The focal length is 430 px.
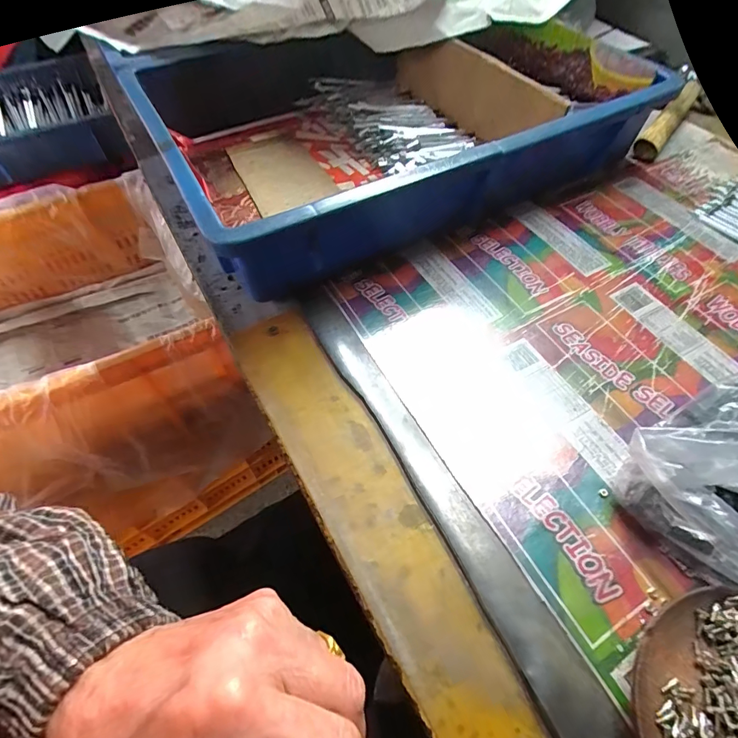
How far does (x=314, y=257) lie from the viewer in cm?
31.1

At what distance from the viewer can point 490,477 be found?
9.80 inches

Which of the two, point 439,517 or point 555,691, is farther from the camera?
point 439,517

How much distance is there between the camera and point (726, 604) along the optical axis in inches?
7.90

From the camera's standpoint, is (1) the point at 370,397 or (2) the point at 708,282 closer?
(1) the point at 370,397

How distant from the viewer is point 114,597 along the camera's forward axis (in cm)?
19.2

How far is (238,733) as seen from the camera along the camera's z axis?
5.05 inches

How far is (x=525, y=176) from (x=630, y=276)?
0.117 metres

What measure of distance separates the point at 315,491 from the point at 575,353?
20.2 centimetres

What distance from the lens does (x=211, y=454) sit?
1.978ft

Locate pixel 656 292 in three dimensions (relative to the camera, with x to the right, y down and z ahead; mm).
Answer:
(223, -60, 333)

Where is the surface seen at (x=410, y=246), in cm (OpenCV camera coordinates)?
(3.4, -10.2, 35.7)

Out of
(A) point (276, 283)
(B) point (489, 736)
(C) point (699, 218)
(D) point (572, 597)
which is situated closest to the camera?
(B) point (489, 736)

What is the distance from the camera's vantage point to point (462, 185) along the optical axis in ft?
1.041

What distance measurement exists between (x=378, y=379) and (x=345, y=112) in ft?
1.003

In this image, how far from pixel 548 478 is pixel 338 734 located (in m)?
0.168

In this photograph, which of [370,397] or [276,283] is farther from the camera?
[276,283]

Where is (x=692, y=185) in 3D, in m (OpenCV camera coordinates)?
(0.305, -0.173, 0.404)

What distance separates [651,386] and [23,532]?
0.378 meters

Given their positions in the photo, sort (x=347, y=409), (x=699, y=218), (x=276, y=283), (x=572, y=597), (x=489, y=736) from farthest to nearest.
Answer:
(x=699, y=218)
(x=276, y=283)
(x=347, y=409)
(x=572, y=597)
(x=489, y=736)

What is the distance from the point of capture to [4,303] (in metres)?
0.668

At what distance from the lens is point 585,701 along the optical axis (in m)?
0.189

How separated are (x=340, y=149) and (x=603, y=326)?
1.000 feet
